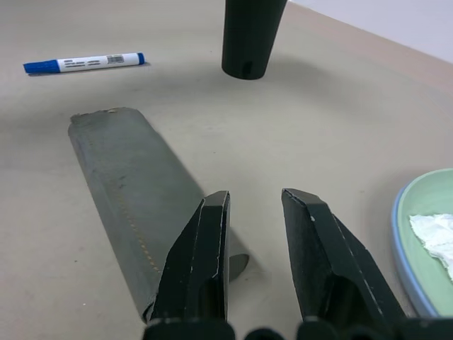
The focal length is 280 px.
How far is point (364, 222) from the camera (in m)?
0.19
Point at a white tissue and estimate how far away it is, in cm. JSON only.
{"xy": [433, 230], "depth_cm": 16.8}
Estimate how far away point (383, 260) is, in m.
0.17
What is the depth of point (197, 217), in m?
0.08
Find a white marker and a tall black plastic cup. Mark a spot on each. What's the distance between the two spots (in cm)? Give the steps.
White marker: at (128, 59), depth ≈ 32.8 cm
Tall black plastic cup: at (252, 20), depth ≈ 30.3 cm
Gap across the image ≈ 14.8 cm
Depth gap = 32.8 - 30.3 = 2.5 cm
Distance = sqrt(gap across the image^2 + depth gap^2) = sqrt(14.8^2 + 2.5^2) = 15.0 cm
